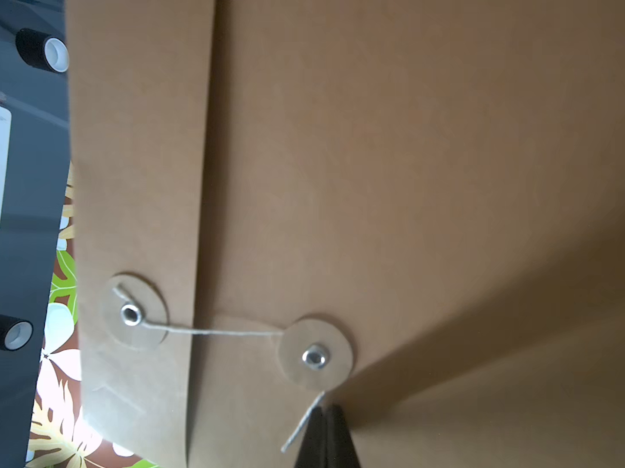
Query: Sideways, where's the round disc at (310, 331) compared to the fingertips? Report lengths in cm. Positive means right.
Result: -0.5
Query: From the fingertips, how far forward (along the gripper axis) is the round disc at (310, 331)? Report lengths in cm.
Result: 0.5
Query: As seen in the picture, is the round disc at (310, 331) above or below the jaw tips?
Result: above
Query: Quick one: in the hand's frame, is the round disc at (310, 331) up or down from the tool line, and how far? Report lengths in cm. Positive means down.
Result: -3.1
